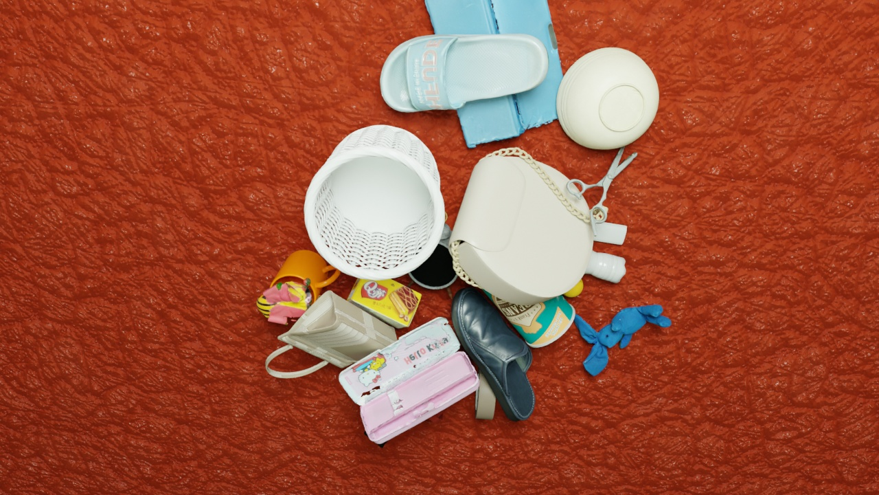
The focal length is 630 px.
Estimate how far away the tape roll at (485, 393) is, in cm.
113.4
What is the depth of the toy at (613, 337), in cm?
108.3
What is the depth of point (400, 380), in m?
0.958
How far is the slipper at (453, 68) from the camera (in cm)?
87.7
